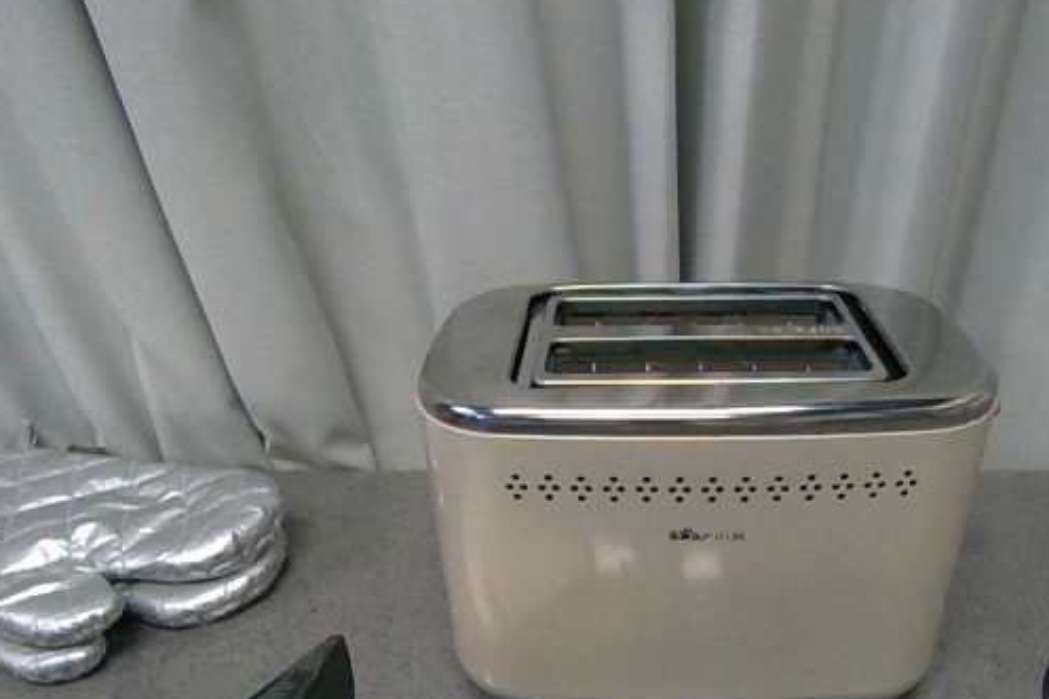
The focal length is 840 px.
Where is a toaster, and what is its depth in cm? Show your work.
Location: (703, 486)
Edges: (433, 498), (969, 498)
Size in pixels = 969 − 433 = 536 px
True size ≈ 23.1 cm
Distance from the camera = focal length × true size ÷ size in pixels = 840 × 23.1 ÷ 536 = 36.2 cm
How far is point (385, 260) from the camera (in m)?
0.57
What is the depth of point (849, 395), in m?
0.33
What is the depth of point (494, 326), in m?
0.40
